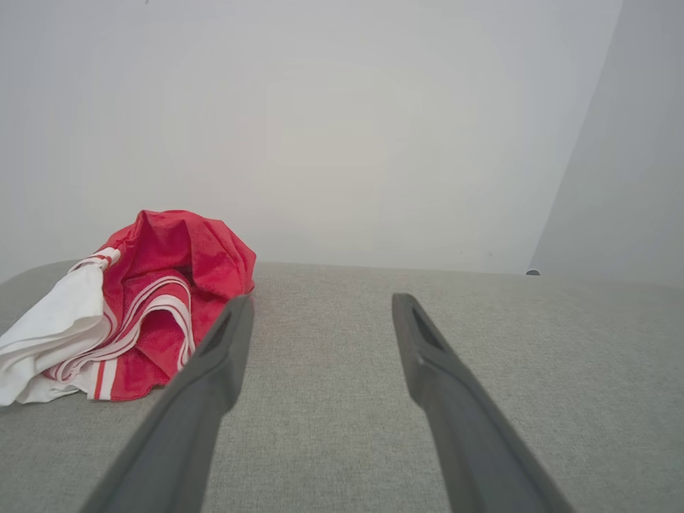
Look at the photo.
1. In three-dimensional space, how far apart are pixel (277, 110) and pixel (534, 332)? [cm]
49 cm
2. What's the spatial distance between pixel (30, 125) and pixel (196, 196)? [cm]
29 cm
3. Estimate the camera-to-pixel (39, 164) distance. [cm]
57 cm
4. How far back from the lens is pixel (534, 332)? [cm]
37 cm
